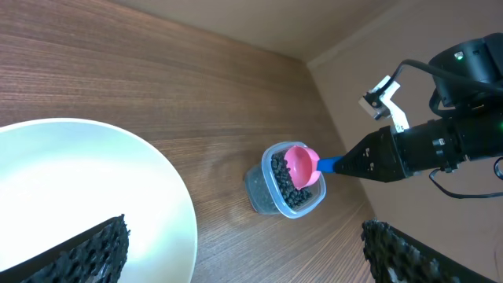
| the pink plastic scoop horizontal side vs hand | right |
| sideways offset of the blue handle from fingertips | 0.120m to the right |
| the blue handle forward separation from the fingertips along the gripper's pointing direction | 0.287m |
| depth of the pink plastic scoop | 0.443m |
